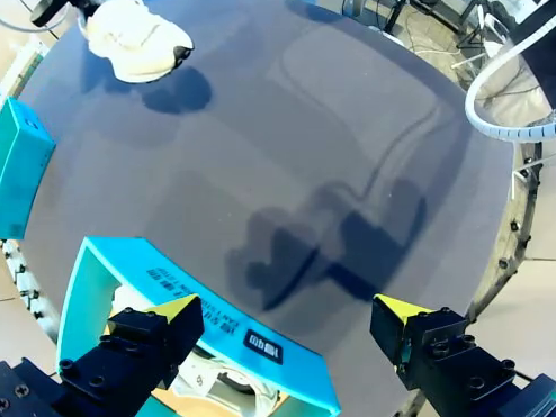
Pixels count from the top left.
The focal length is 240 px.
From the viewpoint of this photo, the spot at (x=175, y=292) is 27.1 centimeters away.
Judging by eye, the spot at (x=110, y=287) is 32.0 centimeters from the camera.
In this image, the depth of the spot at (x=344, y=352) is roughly 33.3 centimeters.
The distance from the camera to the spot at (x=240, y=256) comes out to 35.7 centimeters.
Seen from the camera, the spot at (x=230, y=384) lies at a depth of 28.1 centimeters.
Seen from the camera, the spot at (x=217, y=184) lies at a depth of 37.2 centimeters.
